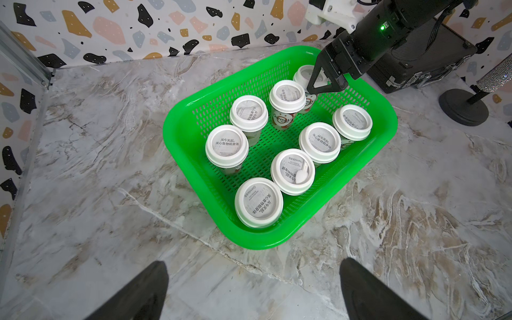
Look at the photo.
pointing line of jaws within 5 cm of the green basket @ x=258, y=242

nope

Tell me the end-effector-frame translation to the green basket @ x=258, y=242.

0.6 cm right; 9.0 cm down; 9.5 cm forward

